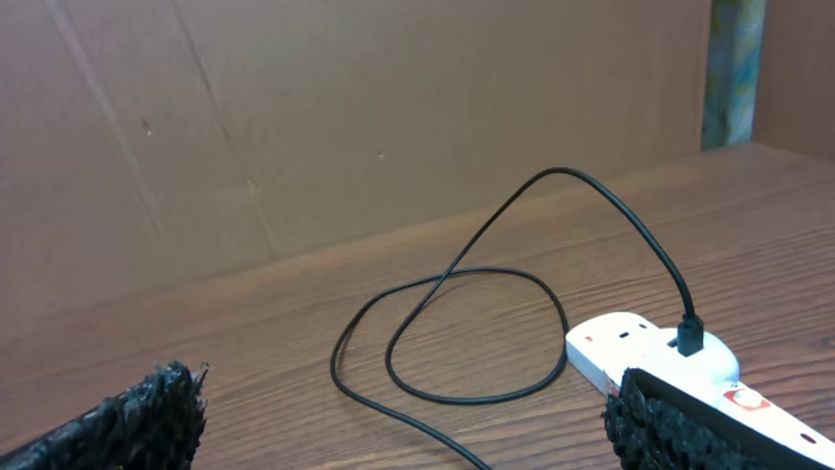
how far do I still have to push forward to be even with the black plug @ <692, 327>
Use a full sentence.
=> Counting only the direction the gripper points, the black plug @ <692, 327> is ahead of the jaw tips by 12.4 centimetres.
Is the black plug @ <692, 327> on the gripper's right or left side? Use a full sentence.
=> The black plug @ <692, 327> is positioned to the gripper's right.
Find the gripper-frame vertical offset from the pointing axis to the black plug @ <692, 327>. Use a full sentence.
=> The up/down move of the end effector in its own frame that lines it up with the black plug @ <692, 327> is 7.6 centimetres down.
